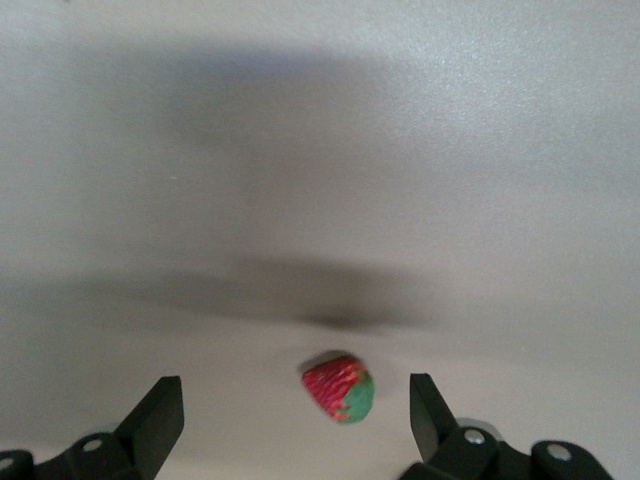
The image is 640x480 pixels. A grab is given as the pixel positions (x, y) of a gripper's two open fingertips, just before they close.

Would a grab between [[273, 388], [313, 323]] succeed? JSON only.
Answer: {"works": false, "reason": "misses"}

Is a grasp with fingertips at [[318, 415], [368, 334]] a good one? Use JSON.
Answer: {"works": true}

